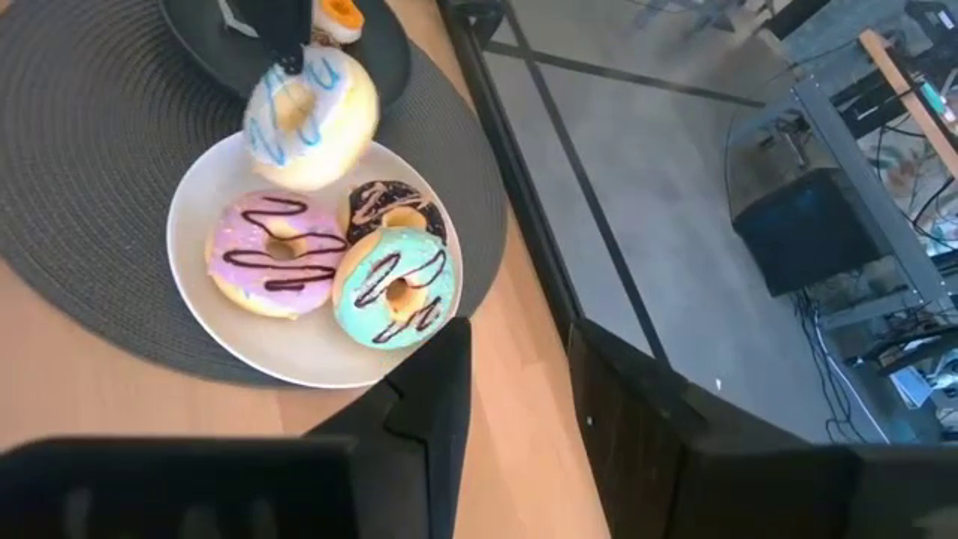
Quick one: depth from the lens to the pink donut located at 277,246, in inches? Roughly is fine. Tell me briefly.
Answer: Its depth is about 12 in.
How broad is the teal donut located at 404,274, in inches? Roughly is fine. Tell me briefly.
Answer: Maybe 3 in.
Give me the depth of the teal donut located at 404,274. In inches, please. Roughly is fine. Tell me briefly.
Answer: It's about 12 in away.
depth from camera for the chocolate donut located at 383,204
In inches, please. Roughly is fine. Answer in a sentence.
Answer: The camera is 14 in from the chocolate donut located at 383,204.
